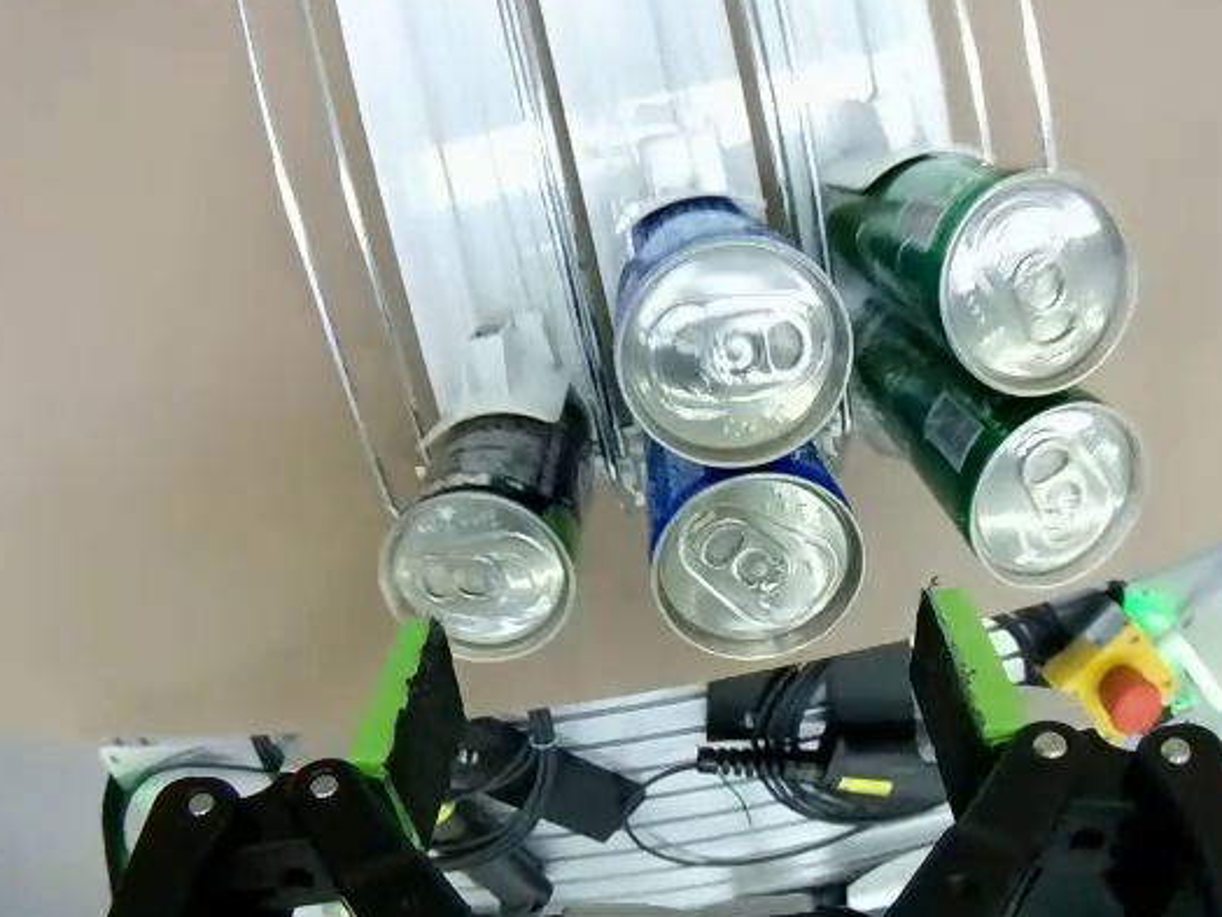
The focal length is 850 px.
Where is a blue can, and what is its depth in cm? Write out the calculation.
Pixel: (733, 348)
Opposite edges: (616, 333), (850, 333)
Apparent size = 850 - 616 = 234 px
Physical size: about 5.0 cm
Depth = focal length * physical size / apparent size = 850 * 5.0 / 234 = 18.2 cm
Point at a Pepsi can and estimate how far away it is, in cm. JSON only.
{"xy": [756, 565], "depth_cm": 19.5}
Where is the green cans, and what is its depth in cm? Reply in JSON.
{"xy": [1006, 278], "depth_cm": 17.3}
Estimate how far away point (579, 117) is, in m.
0.291
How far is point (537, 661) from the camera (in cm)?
37.4
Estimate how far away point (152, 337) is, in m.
0.326
